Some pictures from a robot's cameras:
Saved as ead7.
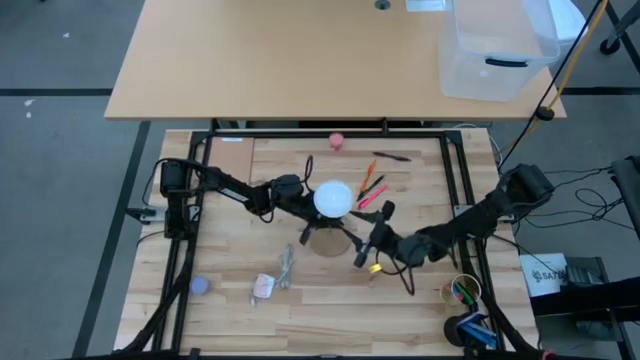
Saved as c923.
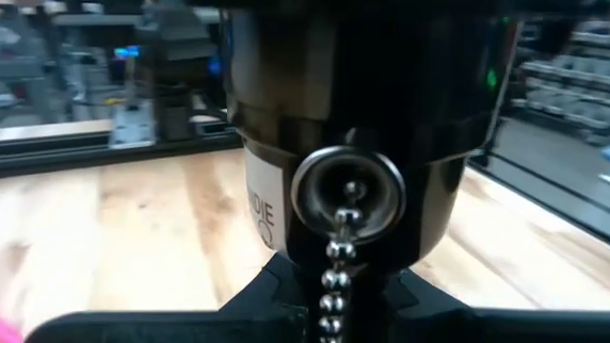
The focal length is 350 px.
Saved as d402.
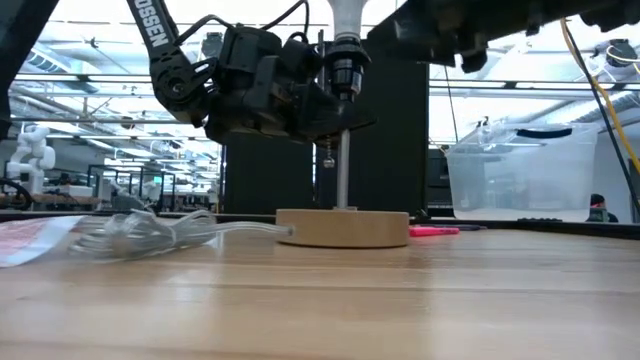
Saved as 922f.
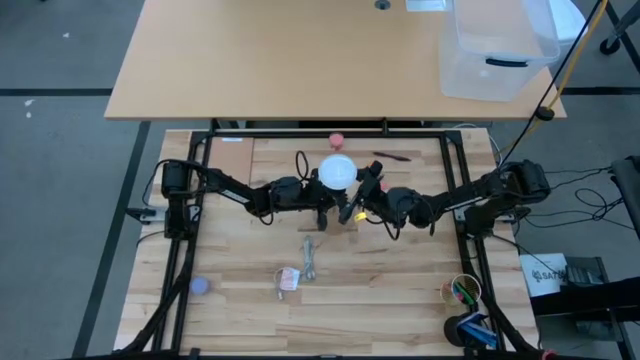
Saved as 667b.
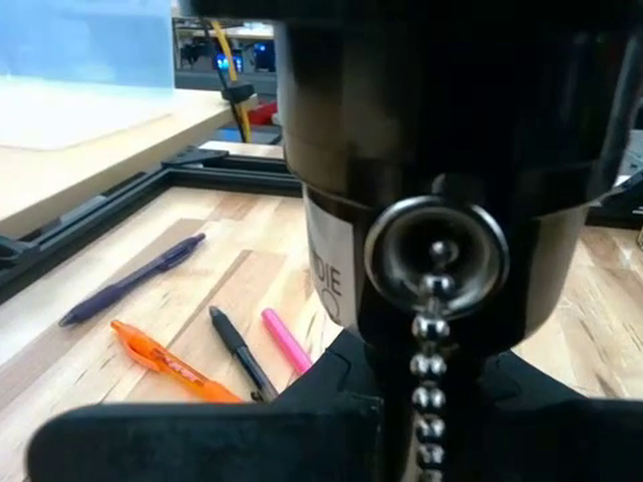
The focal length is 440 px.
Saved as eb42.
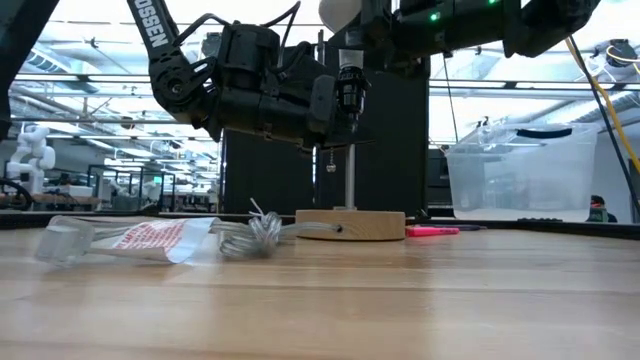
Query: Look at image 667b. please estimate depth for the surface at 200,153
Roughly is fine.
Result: Depth: 516 millimetres.
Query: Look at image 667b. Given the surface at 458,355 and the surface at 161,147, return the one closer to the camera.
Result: That's the surface at 458,355.
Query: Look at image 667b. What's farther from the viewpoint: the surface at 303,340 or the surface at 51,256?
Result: I'd go with the surface at 51,256.
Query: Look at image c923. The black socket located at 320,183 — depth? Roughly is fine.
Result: Close to 59 millimetres.
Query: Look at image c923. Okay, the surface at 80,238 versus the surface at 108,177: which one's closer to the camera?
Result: It's the surface at 80,238.
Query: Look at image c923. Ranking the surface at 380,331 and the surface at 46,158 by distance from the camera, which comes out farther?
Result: My answer is the surface at 46,158.
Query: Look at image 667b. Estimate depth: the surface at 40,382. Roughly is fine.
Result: Roughly 252 millimetres.
